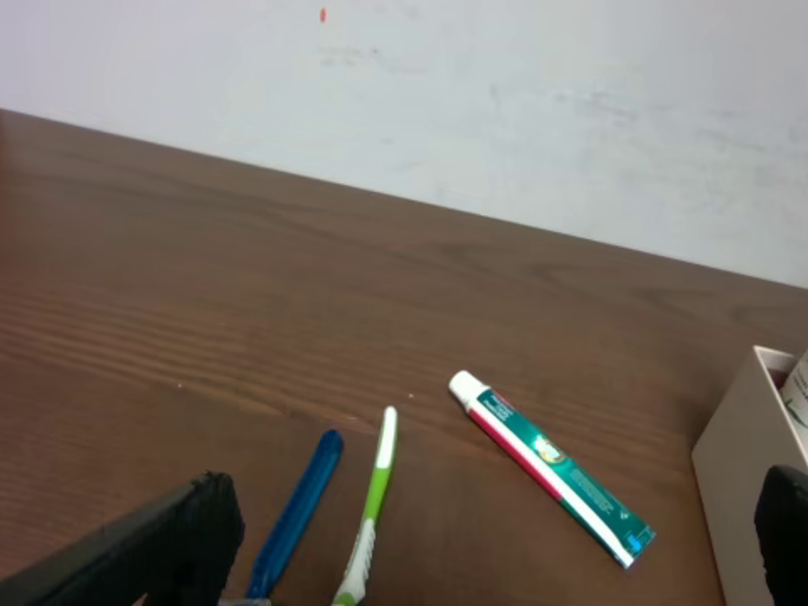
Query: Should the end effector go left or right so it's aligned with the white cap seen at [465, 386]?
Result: Left.
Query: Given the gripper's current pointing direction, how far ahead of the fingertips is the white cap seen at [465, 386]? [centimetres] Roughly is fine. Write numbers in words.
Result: Twenty-one centimetres.
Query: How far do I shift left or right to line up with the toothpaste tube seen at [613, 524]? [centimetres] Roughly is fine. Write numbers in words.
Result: Seven centimetres to the right.
